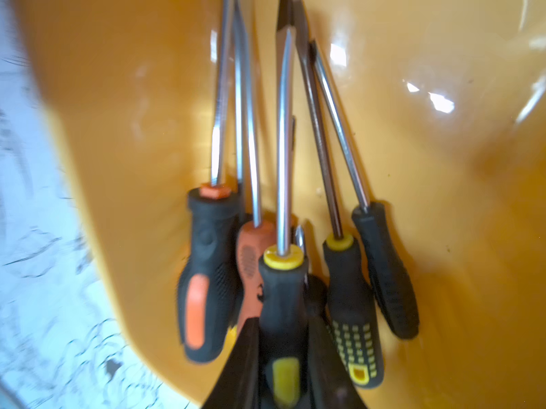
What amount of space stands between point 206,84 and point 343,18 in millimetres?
65

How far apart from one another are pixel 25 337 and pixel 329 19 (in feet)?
1.070

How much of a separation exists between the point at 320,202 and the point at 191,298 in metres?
0.082

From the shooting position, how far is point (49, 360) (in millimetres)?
210

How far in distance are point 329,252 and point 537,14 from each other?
10.7 centimetres

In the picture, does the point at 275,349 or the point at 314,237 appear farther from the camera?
the point at 314,237

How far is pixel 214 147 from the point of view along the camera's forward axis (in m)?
0.119

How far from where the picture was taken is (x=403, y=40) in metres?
0.080

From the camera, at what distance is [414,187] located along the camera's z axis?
9.9 centimetres

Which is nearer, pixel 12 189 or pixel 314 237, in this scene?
pixel 314 237

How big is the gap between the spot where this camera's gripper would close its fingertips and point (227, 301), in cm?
4.1

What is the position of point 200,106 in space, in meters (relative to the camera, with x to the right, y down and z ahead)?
(-0.035, -0.045, 0.114)

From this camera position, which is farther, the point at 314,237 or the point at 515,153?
the point at 314,237

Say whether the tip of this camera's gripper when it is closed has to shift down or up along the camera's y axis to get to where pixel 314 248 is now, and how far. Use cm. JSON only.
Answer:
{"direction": "up", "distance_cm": 2.5}

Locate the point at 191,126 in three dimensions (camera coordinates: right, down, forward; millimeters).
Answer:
(-40, -36, 116)

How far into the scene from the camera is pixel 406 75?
8.4cm

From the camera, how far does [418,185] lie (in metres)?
0.098

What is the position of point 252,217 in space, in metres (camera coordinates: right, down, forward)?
(-0.012, 0.007, 0.136)

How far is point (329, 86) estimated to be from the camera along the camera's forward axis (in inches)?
3.76

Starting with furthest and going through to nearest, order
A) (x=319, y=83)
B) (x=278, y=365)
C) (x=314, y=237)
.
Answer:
(x=314, y=237) > (x=319, y=83) > (x=278, y=365)

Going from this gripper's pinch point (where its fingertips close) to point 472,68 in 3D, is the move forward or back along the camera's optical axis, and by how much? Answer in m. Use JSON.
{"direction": "back", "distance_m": 0.019}

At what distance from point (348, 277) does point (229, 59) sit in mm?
115

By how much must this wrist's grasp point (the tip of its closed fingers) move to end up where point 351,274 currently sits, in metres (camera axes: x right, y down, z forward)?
(0.036, -0.016, 0.022)

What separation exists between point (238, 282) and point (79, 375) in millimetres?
188

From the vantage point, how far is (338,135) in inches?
4.04

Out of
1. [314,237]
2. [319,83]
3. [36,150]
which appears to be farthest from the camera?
[36,150]

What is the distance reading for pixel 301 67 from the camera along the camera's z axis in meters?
0.095
